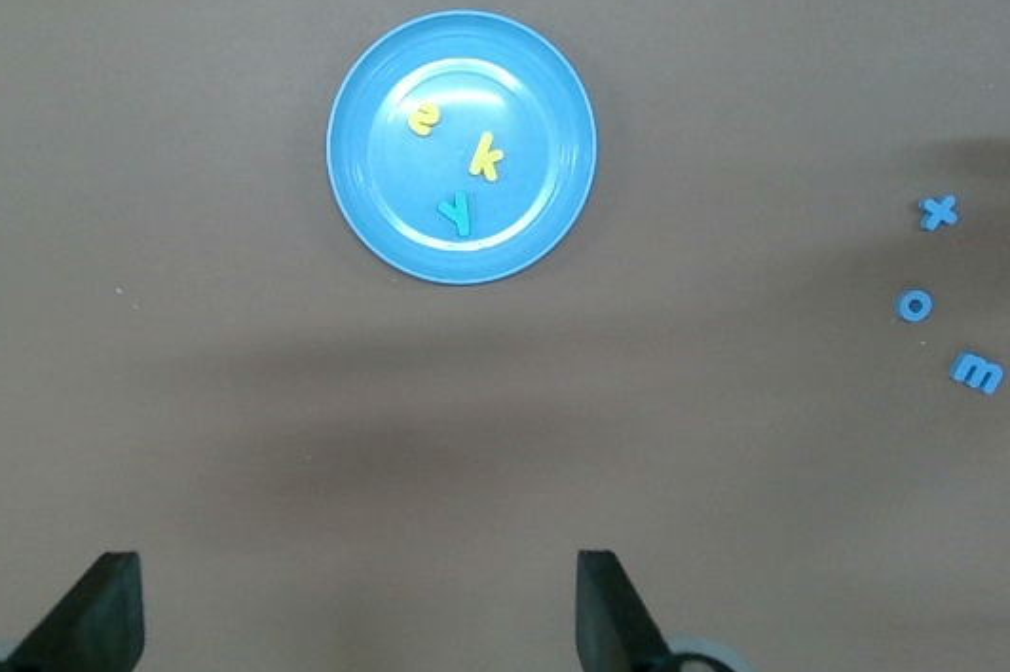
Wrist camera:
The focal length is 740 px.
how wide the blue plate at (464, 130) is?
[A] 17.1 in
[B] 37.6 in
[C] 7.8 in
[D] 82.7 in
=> [C]
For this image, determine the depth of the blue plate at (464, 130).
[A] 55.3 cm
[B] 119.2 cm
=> [A]
